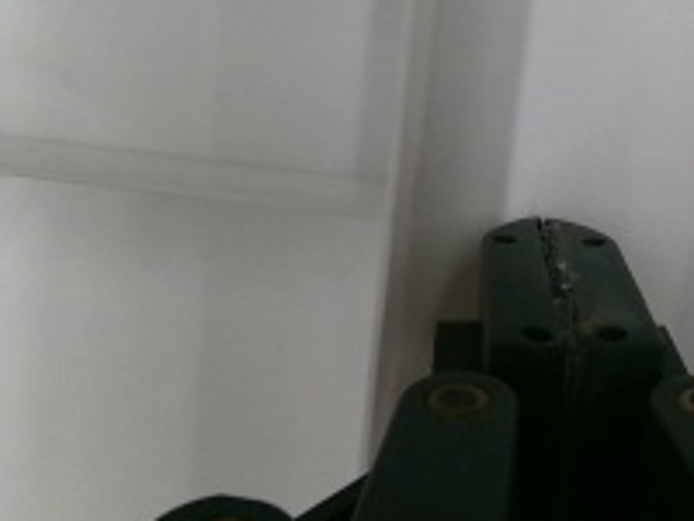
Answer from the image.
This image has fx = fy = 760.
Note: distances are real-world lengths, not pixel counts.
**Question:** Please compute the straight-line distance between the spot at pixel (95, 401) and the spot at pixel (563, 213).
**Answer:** About 10.5 centimeters.

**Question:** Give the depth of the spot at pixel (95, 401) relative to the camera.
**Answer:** About 16.9 centimeters.

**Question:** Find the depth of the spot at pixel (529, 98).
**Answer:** About 13.7 centimeters.

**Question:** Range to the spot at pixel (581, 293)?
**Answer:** About 8.9 centimeters.

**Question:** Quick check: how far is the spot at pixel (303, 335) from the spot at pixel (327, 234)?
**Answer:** About 2.2 centimeters.

